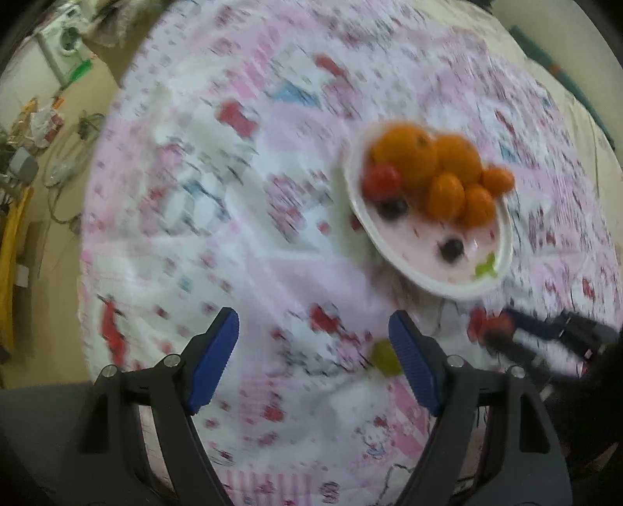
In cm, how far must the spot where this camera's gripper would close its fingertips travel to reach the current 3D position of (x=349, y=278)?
5.5

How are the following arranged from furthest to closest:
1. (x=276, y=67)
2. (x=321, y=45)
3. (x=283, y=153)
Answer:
(x=321, y=45), (x=276, y=67), (x=283, y=153)

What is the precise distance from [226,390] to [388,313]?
0.132 metres

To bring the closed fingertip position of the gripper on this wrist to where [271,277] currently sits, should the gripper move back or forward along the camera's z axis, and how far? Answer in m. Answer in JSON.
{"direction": "forward", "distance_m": 0.032}

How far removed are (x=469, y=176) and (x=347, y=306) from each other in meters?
0.175

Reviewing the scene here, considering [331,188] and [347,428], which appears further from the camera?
[331,188]

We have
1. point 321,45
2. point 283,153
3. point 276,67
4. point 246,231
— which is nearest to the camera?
point 246,231

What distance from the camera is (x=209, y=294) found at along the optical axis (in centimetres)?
14.4

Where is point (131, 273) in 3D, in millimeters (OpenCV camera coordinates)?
(-138, 18, 144)

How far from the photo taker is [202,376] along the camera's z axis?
67mm

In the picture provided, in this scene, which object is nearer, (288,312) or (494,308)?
(288,312)

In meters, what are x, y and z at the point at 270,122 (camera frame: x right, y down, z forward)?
(-0.039, -0.115, 0.192)

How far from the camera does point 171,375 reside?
0.060m

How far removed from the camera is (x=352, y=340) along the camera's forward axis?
167 mm

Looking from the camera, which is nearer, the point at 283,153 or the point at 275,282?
the point at 275,282

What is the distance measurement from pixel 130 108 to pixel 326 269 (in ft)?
0.961

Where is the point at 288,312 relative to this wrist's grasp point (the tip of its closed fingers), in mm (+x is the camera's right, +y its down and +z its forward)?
(-16, 8, 28)

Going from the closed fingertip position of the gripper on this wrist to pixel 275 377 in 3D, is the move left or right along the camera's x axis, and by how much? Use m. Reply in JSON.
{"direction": "left", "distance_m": 0.025}

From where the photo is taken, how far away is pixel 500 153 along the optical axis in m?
0.252

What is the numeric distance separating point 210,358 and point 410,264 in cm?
16.0

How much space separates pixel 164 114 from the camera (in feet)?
0.571

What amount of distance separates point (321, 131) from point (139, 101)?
0.231 m

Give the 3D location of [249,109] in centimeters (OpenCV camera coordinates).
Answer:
(-5.9, -13.0, 18.9)

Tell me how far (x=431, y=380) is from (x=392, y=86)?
313 millimetres

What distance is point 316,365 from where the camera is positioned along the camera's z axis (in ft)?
0.503

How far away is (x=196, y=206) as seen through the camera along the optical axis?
157 millimetres

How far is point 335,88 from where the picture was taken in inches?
8.94
